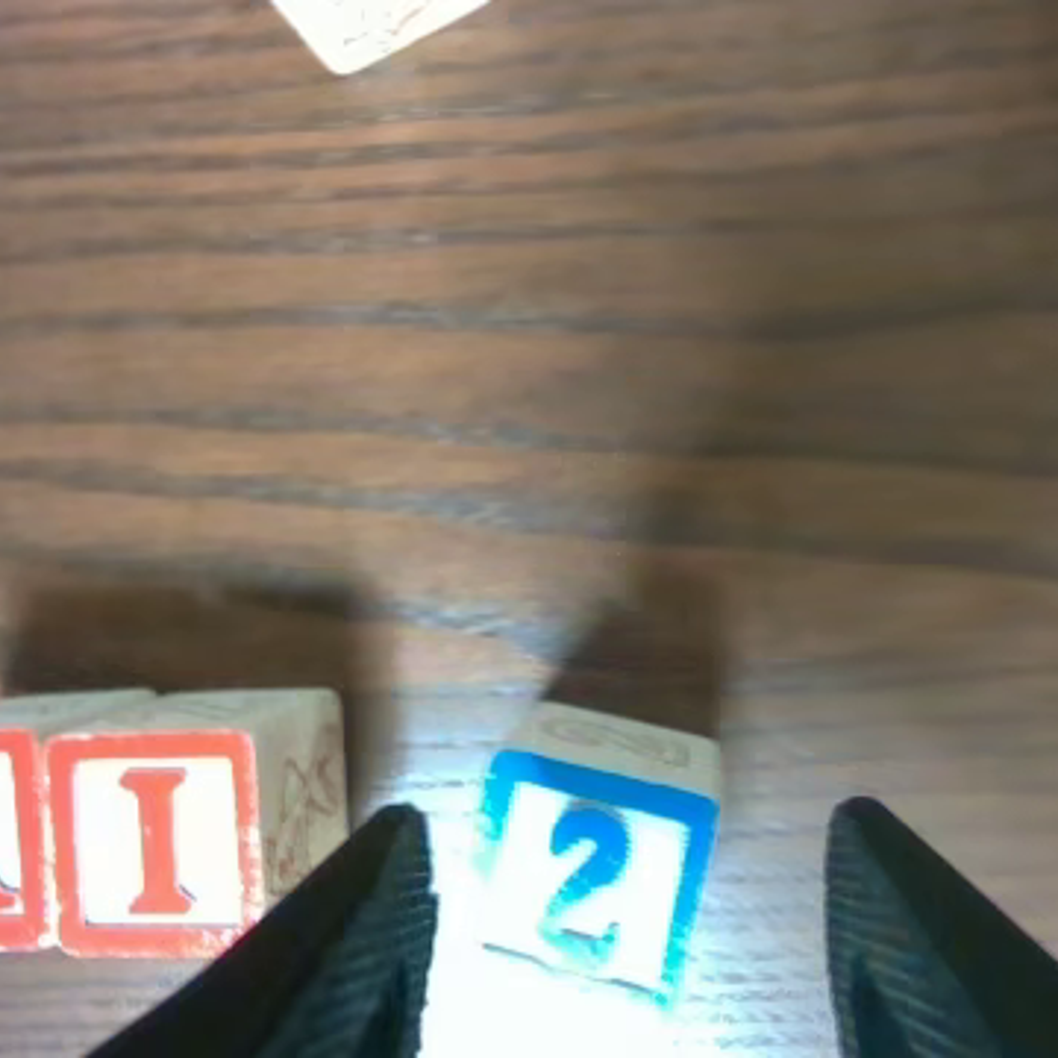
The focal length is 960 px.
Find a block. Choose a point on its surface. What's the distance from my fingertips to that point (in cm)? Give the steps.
Where the fingertips would meet: at (615, 875), depth ≈ 9.5 cm
Block: at (198, 780), depth ≈ 12.5 cm
Forward = object depth − fingertip depth = 12.5 − 9.5 = 3.0 cm
Right of the fingertips ≈ -5.5 cm
Down from the fingertips ≈ -0.1 cm
Distance = √(forward² + right² + down²) = √(3.0² + (-5.5)² + (-0.1)²) = 6.3 cm
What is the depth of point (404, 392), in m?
0.154
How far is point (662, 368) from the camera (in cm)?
15.0
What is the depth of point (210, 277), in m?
0.157
